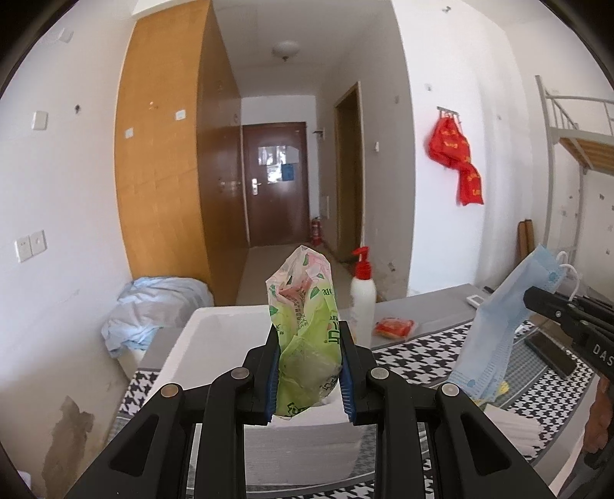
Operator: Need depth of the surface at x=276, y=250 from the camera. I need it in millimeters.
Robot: 3687 mm.
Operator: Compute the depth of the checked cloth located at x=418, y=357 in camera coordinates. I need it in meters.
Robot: The camera is 0.392 m from the checked cloth located at x=418, y=357.
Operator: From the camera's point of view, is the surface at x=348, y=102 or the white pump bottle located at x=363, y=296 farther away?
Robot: I think the surface at x=348, y=102.
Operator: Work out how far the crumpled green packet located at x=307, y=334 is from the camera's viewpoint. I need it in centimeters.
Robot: The crumpled green packet located at x=307, y=334 sits about 9.3 cm away.
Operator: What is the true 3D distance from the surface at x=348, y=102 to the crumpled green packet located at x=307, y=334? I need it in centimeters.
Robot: Somewhere around 270.4 cm.
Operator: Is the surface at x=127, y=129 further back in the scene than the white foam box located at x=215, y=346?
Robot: yes
